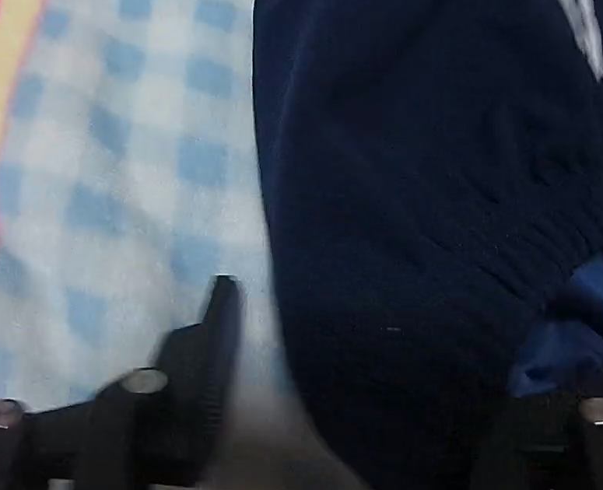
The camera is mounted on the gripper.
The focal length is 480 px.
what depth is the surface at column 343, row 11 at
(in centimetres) 13.0
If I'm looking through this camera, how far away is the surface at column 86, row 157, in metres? 0.116
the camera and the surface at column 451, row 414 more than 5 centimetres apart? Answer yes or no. yes
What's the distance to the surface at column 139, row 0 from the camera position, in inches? 5.5
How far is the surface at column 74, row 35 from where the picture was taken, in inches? 4.9
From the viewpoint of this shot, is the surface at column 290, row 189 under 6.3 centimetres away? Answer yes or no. no
